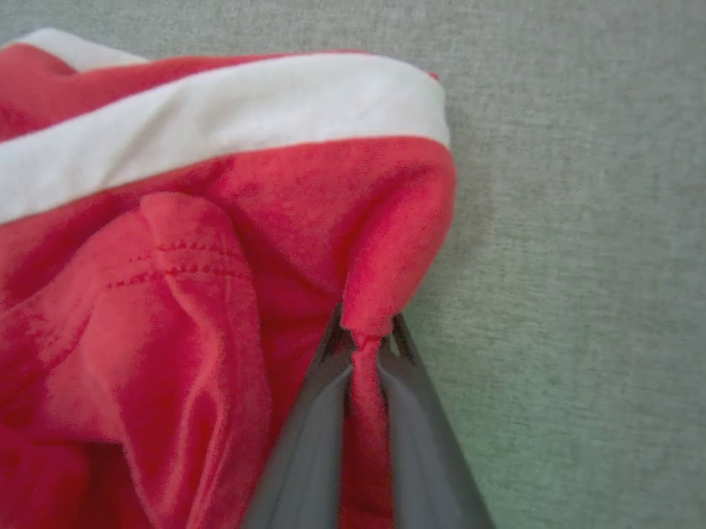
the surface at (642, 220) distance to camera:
9.9 cm
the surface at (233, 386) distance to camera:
7.3 cm
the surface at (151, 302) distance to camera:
7.2 cm
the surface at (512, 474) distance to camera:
10.3 cm
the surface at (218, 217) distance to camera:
7.9 cm
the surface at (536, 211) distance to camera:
10.4 cm
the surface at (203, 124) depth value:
7.6 cm
